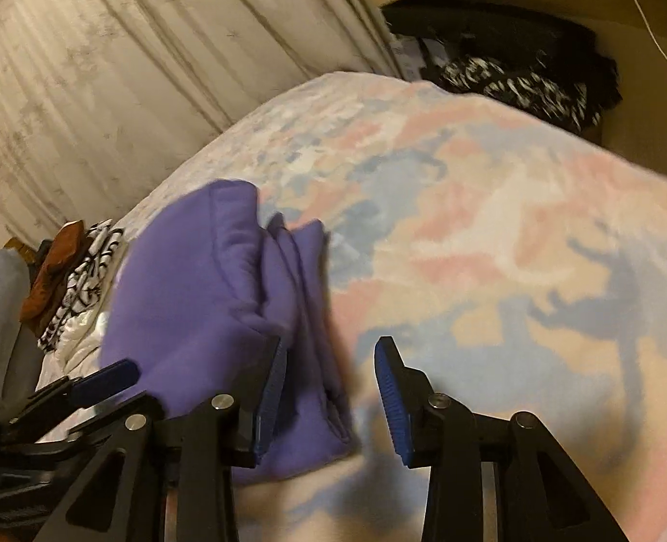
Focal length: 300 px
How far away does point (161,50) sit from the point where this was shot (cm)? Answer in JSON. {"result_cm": 95.6}
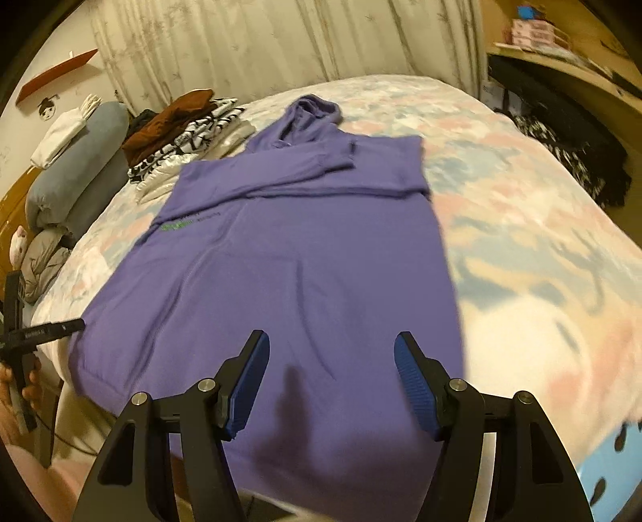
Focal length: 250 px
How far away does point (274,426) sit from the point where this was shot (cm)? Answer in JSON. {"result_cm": 18.4}
